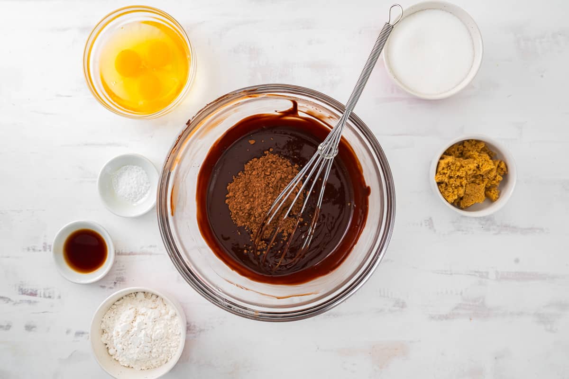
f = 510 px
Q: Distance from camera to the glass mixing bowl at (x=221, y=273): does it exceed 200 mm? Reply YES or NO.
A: YES.
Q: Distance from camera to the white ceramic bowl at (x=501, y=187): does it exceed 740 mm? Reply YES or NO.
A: NO.
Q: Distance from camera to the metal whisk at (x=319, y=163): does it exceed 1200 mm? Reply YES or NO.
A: NO.
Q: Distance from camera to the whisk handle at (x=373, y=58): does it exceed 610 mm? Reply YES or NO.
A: NO.
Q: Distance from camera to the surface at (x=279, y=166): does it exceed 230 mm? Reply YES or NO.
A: YES.
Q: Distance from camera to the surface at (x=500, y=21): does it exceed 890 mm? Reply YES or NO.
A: NO.
